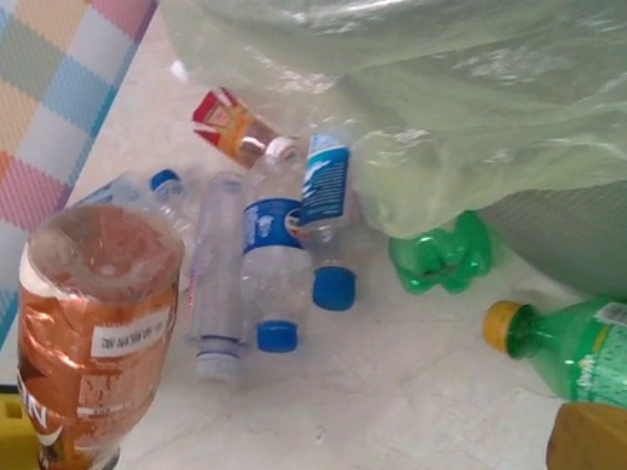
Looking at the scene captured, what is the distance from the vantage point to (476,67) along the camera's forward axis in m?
0.12

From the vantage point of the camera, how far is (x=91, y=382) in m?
0.19

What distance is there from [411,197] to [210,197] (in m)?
0.35

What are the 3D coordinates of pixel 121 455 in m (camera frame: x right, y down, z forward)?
(-0.175, 0.201, 0.498)

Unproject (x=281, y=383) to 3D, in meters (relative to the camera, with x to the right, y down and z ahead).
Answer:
(-0.025, 0.115, 0.433)

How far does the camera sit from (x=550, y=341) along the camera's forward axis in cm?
30.0

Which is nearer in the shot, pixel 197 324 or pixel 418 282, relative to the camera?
pixel 418 282

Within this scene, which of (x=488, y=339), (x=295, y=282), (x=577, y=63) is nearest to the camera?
(x=577, y=63)

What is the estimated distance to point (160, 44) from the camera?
0.78 meters

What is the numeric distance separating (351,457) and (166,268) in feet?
0.79

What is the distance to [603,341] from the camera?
271mm

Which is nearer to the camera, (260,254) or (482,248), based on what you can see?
(482,248)

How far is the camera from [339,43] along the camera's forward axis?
0.400 ft

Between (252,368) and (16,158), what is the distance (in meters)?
0.52

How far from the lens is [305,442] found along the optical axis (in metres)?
0.40

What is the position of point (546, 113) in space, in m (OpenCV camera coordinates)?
(0.049, -0.026, 0.123)

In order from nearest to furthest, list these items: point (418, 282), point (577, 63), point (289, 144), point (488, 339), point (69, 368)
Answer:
point (577, 63), point (69, 368), point (488, 339), point (418, 282), point (289, 144)

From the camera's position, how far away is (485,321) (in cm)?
33.5

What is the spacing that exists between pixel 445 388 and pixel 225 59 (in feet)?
0.85

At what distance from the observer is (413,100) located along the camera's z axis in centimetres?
14.2

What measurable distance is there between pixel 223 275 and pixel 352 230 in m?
0.12

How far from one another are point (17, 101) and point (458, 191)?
76.3 centimetres

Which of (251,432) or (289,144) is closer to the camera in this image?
(251,432)
